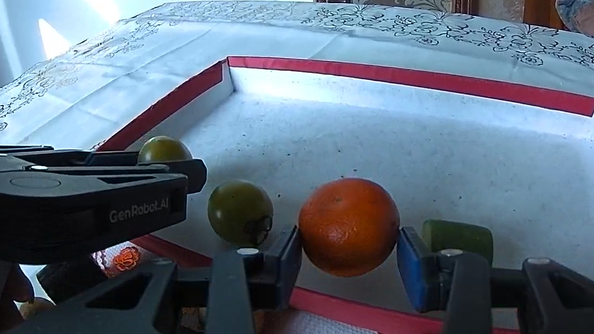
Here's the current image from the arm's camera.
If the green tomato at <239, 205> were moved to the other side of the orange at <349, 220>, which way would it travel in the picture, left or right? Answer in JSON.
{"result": "right"}

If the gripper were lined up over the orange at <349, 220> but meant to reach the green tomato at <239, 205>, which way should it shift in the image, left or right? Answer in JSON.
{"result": "left"}

